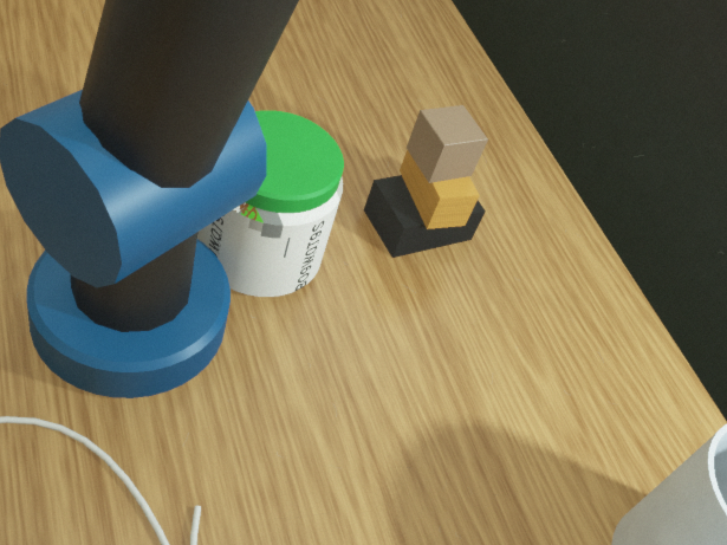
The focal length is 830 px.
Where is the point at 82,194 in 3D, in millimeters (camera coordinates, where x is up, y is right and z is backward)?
(34, -123, -364)

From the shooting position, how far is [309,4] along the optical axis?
78.0cm

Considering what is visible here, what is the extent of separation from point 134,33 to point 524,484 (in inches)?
13.63

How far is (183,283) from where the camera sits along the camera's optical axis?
463 mm

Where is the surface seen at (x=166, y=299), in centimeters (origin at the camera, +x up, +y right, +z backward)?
(-1.5, -10.8, -45.8)

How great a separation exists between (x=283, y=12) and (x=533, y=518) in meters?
0.33

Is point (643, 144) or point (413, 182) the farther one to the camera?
point (643, 144)

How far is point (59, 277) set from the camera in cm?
47.9

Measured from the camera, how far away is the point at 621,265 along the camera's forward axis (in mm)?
651

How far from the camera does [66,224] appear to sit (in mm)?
389

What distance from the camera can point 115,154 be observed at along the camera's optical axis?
0.36 metres

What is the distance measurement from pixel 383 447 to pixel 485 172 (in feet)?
0.92

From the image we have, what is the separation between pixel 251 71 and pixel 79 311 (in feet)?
0.69

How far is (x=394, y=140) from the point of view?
683 mm

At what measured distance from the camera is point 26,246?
53.0 centimetres

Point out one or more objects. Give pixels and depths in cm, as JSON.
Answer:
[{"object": "jar", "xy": [283, 211], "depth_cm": 48.5}, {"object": "cube", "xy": [446, 143], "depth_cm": 53.7}]
